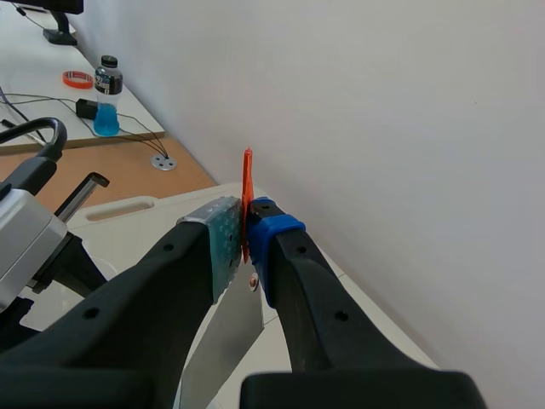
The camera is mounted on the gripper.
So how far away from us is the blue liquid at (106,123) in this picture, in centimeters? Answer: about 97.1 cm
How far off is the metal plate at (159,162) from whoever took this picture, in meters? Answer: about 0.985 m
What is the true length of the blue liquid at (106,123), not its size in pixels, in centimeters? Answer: about 9.3 cm
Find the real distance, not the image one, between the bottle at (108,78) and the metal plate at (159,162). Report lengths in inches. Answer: about 10.1 in
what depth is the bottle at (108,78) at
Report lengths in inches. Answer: about 34.4 in
